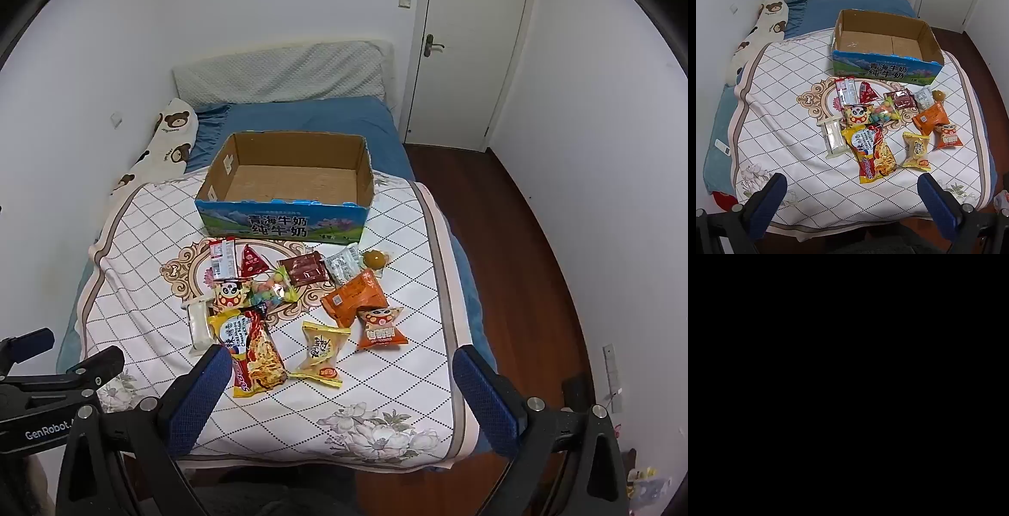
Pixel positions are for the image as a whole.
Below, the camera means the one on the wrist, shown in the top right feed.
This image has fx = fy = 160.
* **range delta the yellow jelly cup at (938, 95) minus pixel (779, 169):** 2.4 inches
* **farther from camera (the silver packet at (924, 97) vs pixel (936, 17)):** pixel (936, 17)
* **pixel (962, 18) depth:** 57.7 inches
